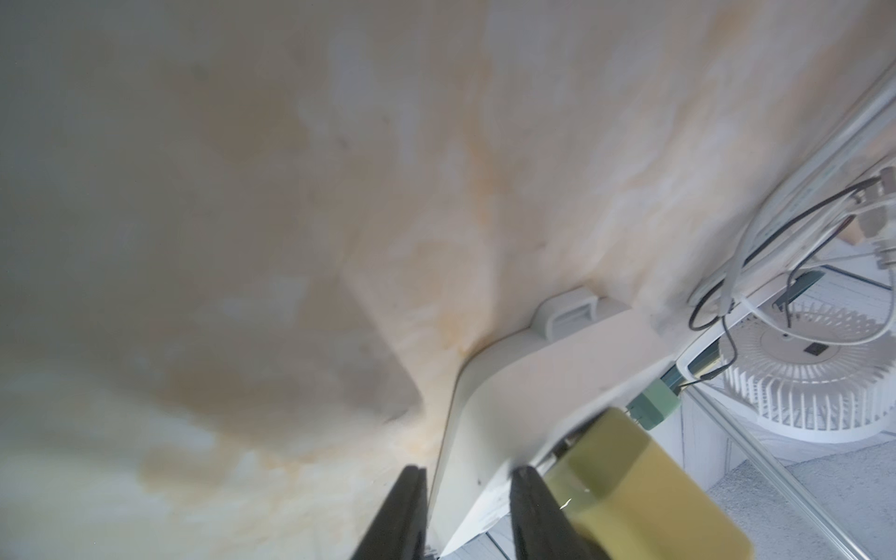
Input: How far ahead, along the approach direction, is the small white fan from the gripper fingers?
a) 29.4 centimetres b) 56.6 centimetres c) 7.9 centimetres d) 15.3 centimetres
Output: d
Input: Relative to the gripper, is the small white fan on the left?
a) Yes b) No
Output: b
